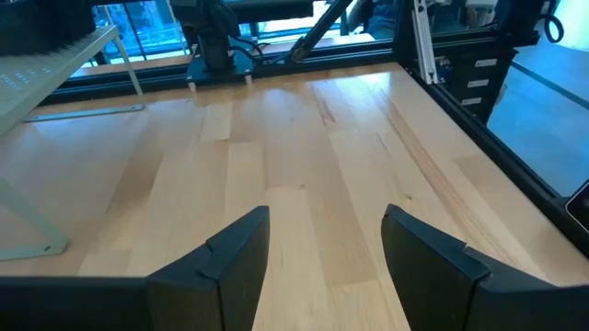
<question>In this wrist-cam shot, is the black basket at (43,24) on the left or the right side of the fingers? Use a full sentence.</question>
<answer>In the photo, the black basket at (43,24) is found to the left of the gripper.</answer>
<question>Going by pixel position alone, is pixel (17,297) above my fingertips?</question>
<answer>No.</answer>
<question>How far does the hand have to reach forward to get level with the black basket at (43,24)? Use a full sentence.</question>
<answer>The along-axis distance from the fingertips to the black basket at (43,24) works out to 285 mm.</answer>
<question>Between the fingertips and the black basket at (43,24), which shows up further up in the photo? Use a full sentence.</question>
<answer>The black basket at (43,24) is further up in the photo.</answer>
